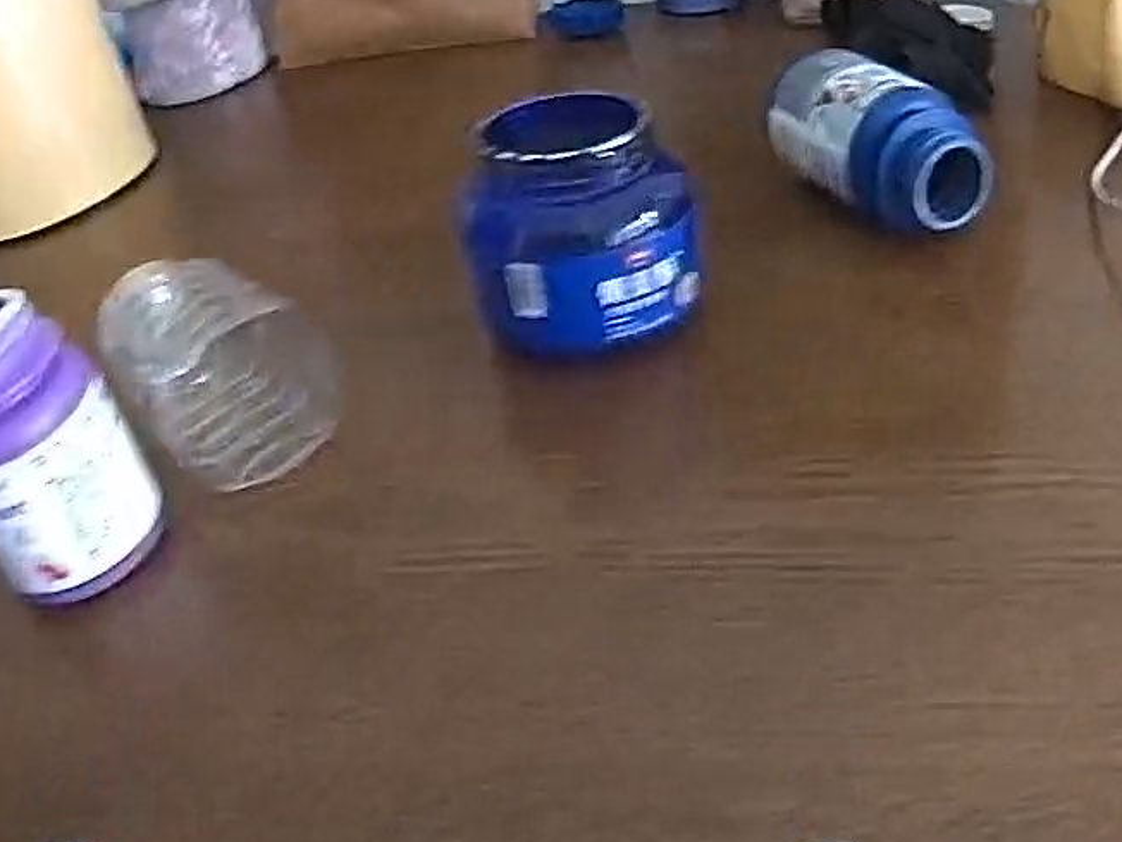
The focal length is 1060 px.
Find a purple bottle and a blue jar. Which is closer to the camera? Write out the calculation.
Purple bottle: pixel (30, 441), depth ≈ 30.7 cm
Blue jar: pixel (573, 216), depth ≈ 34.3 cm
Compare the depths: 30.7 < 34.3
Answer: purple bottle
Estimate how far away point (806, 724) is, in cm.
25.8
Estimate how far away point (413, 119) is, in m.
0.606
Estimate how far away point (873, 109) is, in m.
0.372
